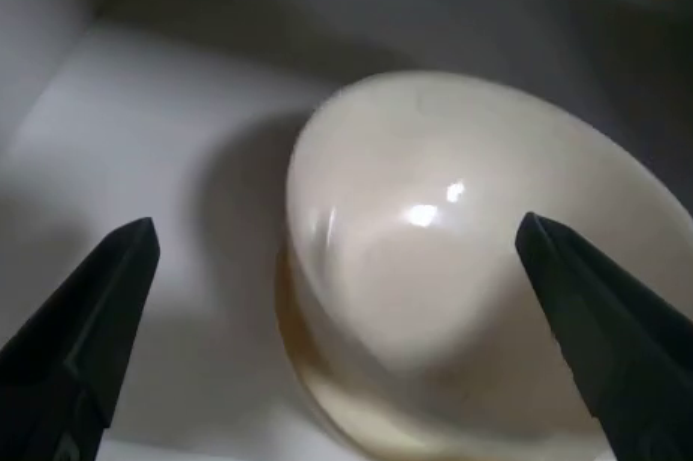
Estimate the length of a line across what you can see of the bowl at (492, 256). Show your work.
Physical span ≈ 15.8 cm
Edge pixels: (311, 396), (626, 153)
Apparent span = √((626 − 311)² + (396 − 153)²) = 398 px
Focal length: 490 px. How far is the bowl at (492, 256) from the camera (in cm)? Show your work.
Distance = focal length × physical span / apparent span = 490 × 15.8 / 398 = 19.5 cm
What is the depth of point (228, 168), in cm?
24.5
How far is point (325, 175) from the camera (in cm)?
18.7
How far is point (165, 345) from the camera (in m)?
0.191
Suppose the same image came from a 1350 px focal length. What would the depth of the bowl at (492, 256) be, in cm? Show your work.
Distance = focal length × physical span / apparent span = 1350 × 15.8 / 398 = 53.6 cm
